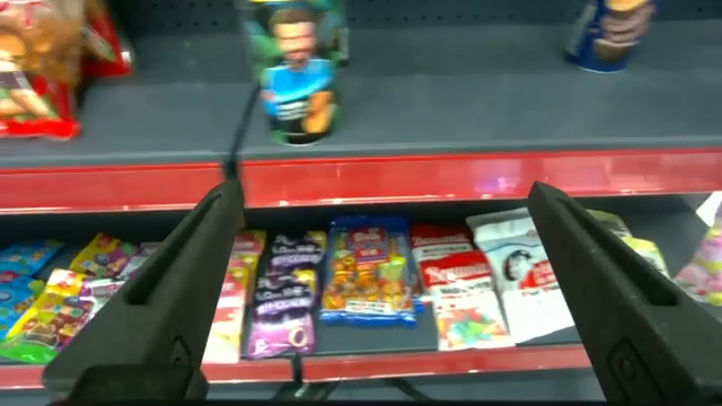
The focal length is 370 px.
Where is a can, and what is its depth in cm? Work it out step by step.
Pixel: (613, 23)
Endpoints: (579, 19), (637, 42)
Apparent size = sqrt((637 - 579)^2 + (42 - 19)^2) = 62 px
Real size ≈ 6.5 cm
Depth = focal length * real size / apparent size = 370 * 6.5 / 62 = 38.8 cm
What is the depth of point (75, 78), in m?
0.382
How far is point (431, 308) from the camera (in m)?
0.643
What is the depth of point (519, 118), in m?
0.343
